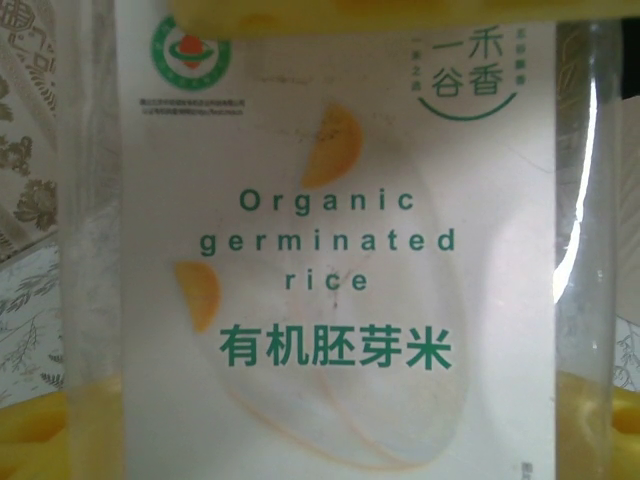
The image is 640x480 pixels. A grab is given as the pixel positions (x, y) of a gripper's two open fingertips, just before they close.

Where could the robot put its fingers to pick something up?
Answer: [[565, 324], [636, 334]]

